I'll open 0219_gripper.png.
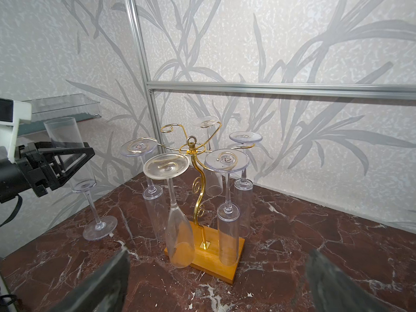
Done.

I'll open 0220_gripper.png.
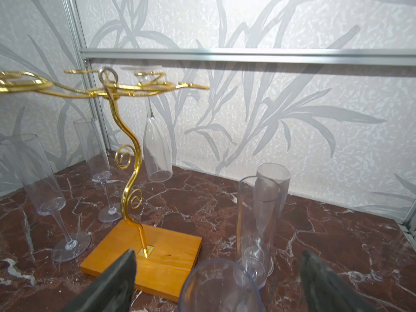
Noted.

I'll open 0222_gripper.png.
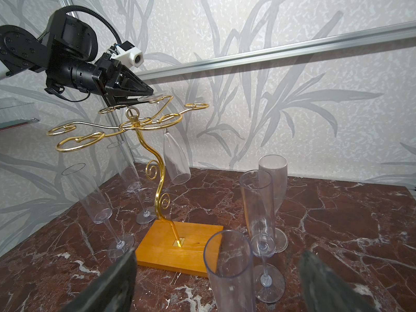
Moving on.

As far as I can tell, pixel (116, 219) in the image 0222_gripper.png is 24 inches from the camera.
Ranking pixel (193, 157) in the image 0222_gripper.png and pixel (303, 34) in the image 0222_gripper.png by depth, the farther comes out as pixel (193, 157) in the image 0222_gripper.png.
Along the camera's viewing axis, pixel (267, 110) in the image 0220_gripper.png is 22 inches out.
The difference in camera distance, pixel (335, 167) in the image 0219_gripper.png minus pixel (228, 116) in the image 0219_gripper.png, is -6 inches.
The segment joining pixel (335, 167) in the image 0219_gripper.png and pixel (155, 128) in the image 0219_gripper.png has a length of 35 inches.
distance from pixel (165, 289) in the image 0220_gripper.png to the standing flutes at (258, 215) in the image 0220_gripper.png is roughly 10 inches
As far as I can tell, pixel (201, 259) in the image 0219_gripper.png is 19 inches from the camera.
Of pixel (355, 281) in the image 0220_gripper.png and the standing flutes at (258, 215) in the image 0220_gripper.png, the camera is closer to the standing flutes at (258, 215) in the image 0220_gripper.png.
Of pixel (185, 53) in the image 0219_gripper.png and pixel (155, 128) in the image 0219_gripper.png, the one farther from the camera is pixel (155, 128) in the image 0219_gripper.png.
